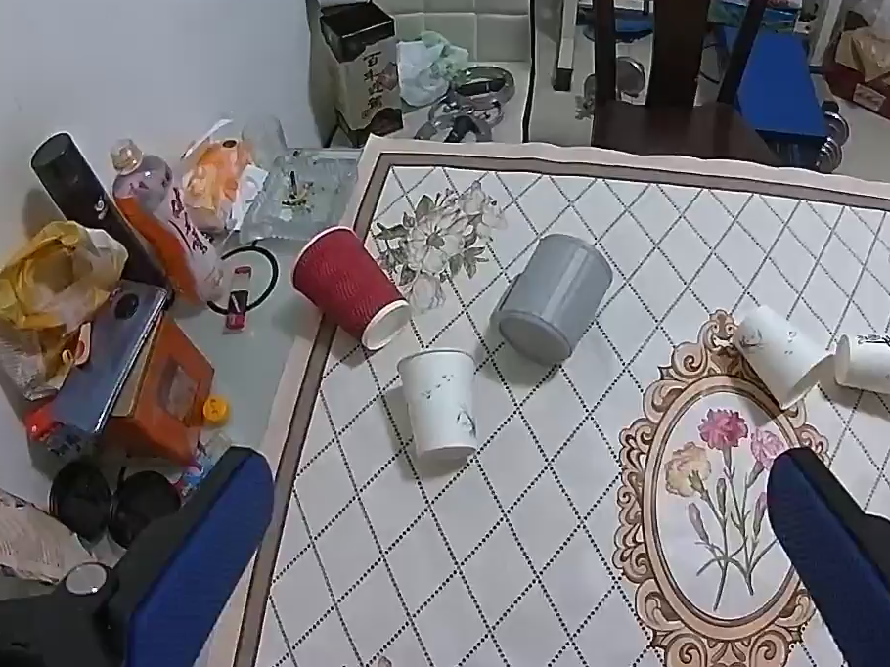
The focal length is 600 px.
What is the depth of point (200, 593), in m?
0.078
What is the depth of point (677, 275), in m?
0.650
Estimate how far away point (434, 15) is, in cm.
134.3
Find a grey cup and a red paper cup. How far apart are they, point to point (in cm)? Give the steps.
Grey cup: at (553, 302), depth ≈ 54.5 cm
Red paper cup: at (335, 276), depth ≈ 56.6 cm
Gap in the image plane ≈ 21.0 cm
Depth gap = 56.6 - 54.5 = 2.1 cm
Straight-line distance = √(gap in the image plane² + depth gap²) = √(21.0² + 2.1²) = 21.1 cm
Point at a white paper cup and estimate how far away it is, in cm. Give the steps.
Position in the image: (439, 377)
Edges: (435, 348), (441, 462)
Apparent span = √((441 - 435)² + (462 - 348)²) = 114 px
Real span ≈ 10.0 cm
Distance from the camera = focal length × real span / apparent span = 600 × 10.0 / 114 = 52.6 cm
